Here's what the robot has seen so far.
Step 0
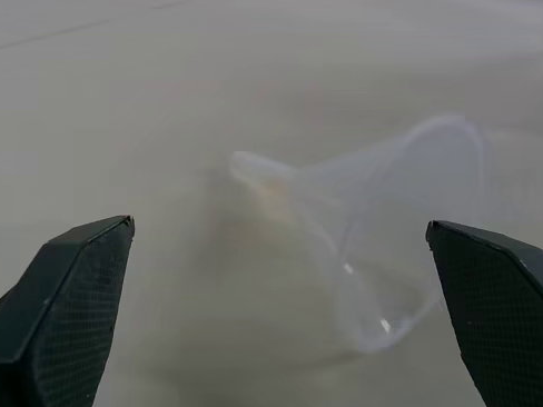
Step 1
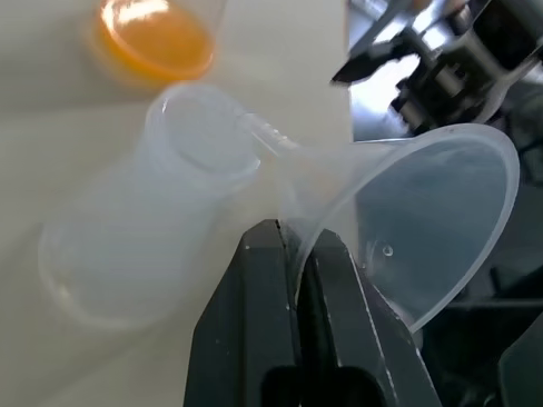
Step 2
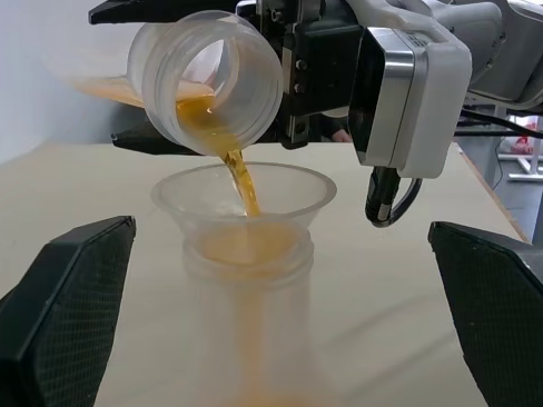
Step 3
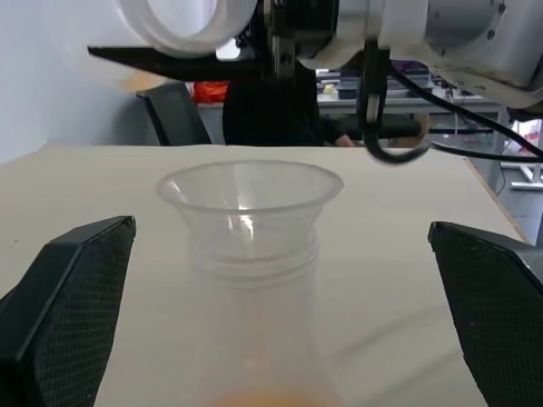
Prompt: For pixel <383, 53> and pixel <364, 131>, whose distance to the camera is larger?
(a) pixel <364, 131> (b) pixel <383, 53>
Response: (a)

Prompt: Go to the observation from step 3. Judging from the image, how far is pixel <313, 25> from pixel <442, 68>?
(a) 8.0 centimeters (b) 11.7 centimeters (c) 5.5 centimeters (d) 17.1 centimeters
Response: (b)

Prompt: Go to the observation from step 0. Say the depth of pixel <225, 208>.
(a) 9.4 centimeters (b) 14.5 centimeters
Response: (b)

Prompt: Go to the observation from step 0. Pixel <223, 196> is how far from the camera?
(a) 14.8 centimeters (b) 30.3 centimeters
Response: (a)

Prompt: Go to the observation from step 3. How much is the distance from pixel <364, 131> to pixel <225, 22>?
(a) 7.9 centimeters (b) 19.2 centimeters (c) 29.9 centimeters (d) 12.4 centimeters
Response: (a)

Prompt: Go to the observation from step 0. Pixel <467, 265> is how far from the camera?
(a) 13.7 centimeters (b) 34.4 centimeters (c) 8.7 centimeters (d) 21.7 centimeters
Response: (c)

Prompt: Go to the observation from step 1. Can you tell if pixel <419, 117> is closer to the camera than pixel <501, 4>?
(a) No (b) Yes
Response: (a)

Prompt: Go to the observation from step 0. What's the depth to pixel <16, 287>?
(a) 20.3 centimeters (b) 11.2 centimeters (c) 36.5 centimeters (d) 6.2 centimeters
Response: (d)

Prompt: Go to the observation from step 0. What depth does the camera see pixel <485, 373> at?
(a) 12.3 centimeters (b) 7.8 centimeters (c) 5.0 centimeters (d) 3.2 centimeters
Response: (b)

